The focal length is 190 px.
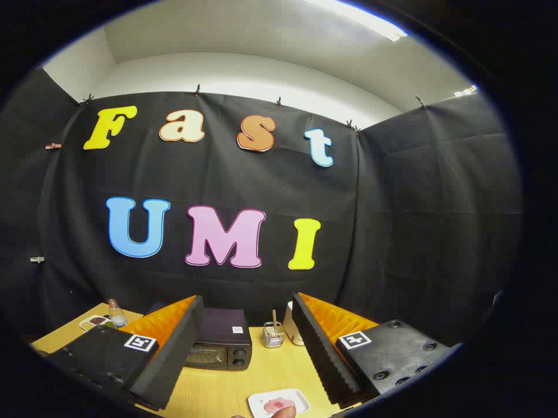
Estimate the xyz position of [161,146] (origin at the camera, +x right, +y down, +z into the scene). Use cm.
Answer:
(-53.9, -35.0, 70.5)

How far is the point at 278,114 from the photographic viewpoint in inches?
36.74

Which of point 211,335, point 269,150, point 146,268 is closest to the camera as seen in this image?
point 211,335

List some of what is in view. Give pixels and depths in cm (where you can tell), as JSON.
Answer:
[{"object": "small bottle", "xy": [117, 313], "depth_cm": 34.6}, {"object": "wooden table", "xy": [221, 389]}, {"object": "white container", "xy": [292, 328]}, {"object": "small white plate", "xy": [280, 402]}, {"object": "dark toaster oven", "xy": [220, 346], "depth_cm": 37.2}]

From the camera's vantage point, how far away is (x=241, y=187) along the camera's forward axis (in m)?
0.825

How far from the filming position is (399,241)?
34.01 inches

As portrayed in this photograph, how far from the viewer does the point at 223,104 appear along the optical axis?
818 mm

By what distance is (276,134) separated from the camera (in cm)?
91.4

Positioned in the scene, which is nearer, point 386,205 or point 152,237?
point 152,237

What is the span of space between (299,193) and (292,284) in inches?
20.51

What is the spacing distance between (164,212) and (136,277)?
15.64 inches

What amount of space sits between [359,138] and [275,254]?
1035 mm

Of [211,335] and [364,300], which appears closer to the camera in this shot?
[211,335]

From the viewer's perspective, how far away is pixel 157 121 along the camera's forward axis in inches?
27.48

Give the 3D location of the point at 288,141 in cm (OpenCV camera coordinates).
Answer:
(6.1, -40.6, 93.6)

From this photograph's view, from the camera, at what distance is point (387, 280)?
0.858 m

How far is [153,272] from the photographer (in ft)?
2.144

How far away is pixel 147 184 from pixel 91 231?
0.423 metres
